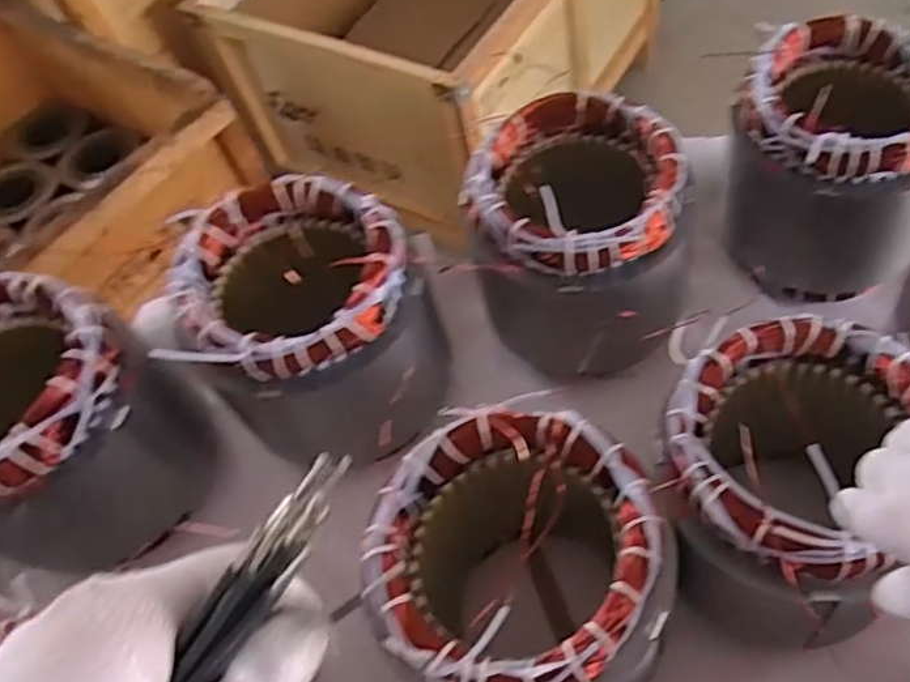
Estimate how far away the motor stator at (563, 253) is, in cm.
53.0
